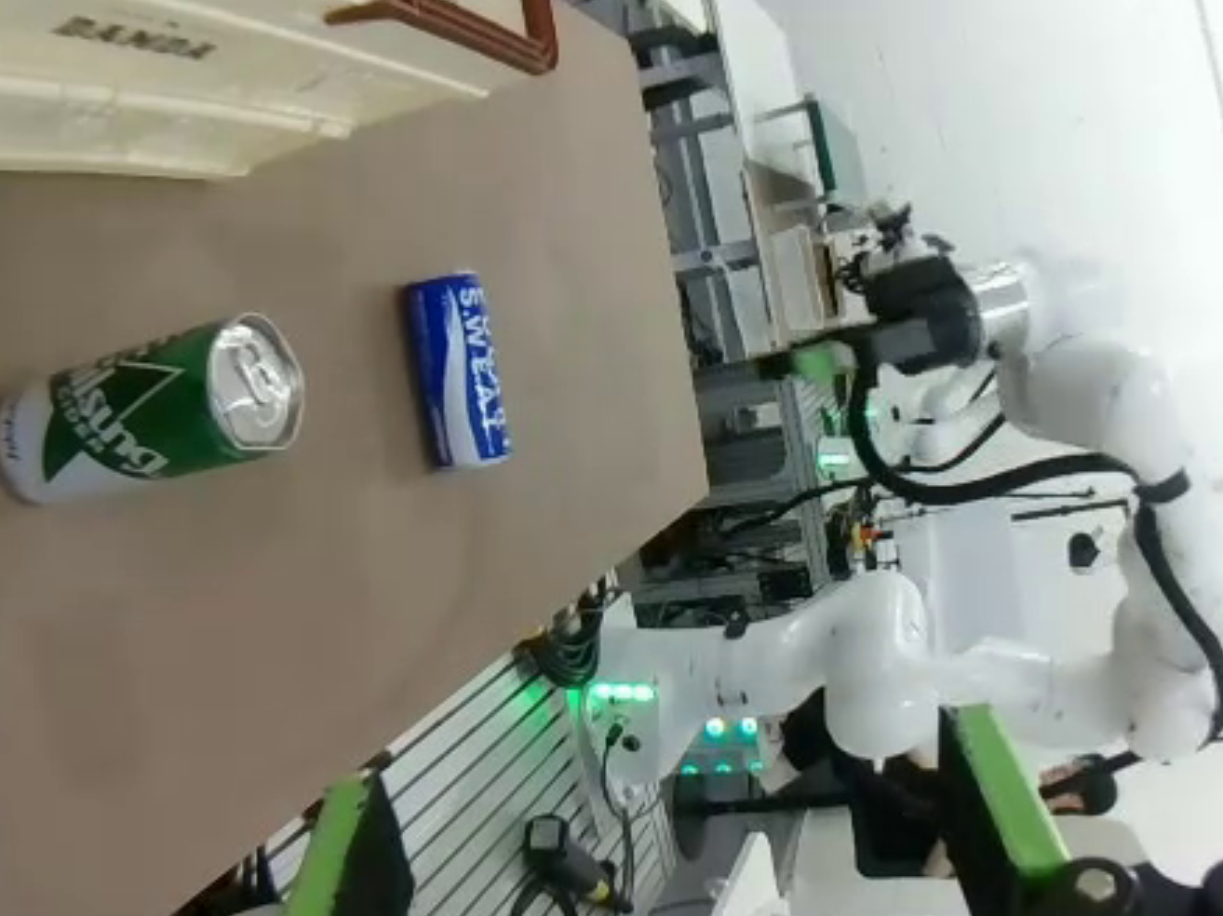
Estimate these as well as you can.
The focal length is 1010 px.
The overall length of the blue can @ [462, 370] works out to 13 centimetres.
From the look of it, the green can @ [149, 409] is 33 centimetres from the camera.
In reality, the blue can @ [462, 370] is 5 centimetres wide.
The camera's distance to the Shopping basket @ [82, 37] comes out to 27 centimetres.
